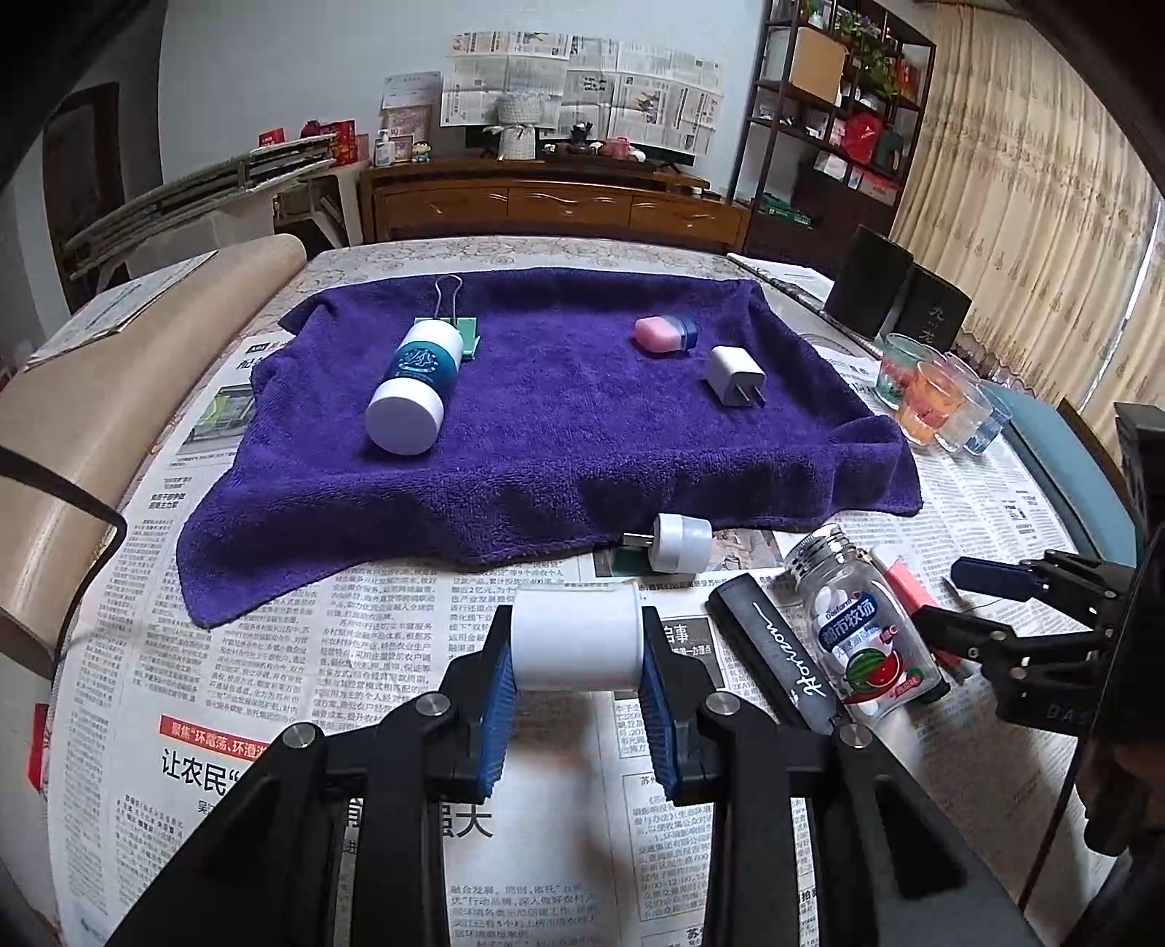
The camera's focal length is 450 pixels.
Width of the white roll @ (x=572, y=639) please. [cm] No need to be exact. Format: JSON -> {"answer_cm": 3}
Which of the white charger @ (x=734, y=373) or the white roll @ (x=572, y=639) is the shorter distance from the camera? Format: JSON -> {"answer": "white roll"}
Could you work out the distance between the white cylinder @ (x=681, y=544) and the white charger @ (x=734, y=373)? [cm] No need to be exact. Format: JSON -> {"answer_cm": 13}
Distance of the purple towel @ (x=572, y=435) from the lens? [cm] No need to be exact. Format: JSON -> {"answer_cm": 22}
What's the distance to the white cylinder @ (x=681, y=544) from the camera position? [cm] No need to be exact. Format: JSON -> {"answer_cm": 16}
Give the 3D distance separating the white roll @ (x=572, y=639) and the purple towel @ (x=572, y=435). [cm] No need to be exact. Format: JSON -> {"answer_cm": 14}
